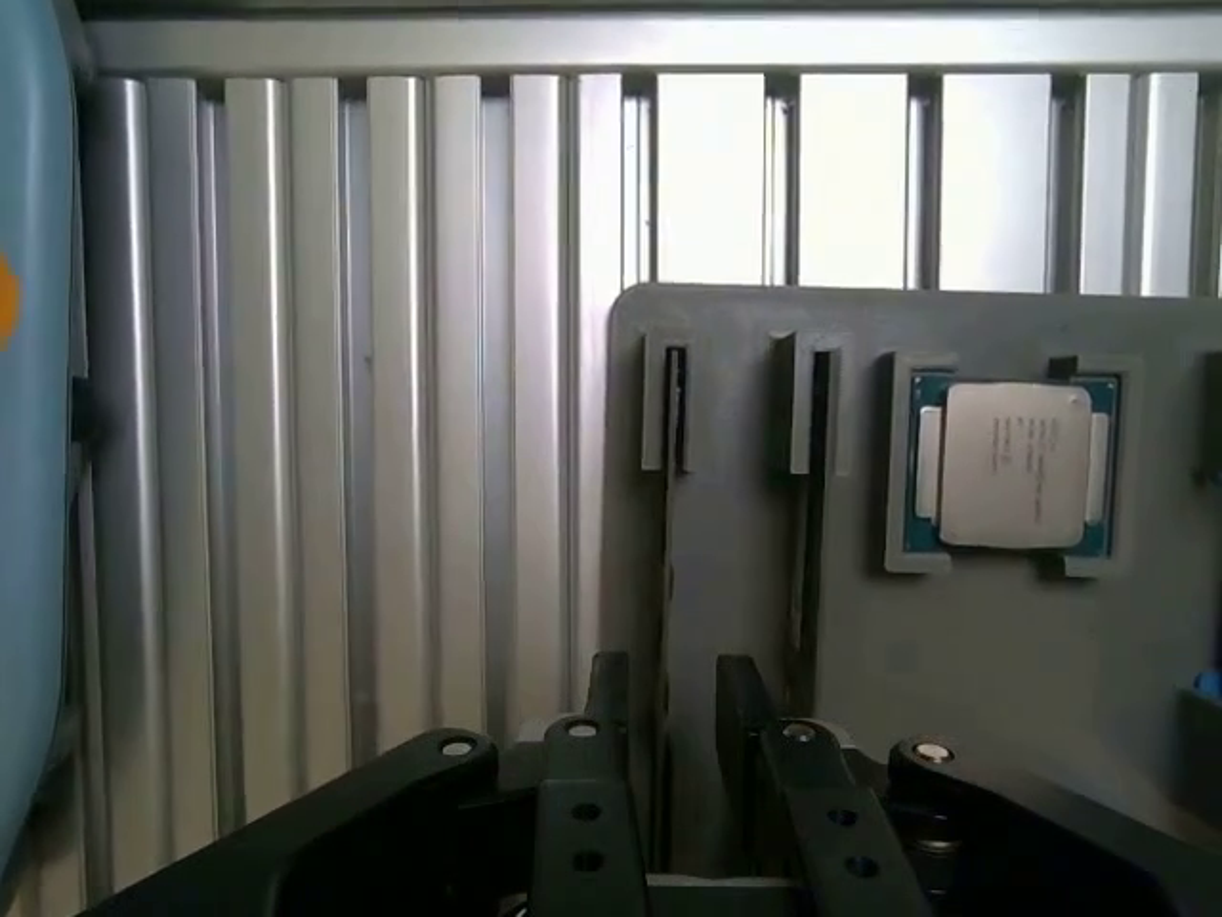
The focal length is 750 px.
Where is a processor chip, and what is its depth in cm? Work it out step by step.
Location: (1016, 438)
Edges: (1011, 549), (1019, 383)
Size in the image = √((1019 - 1011)² + (549 - 383)²) = 166 px
True size ≈ 4.2 cm
Depth = focal length · true size / size in the image = 750 · 4.2 / 166 = 19.0 cm
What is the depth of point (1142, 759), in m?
0.21
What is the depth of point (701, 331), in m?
0.20
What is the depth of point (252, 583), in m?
0.22
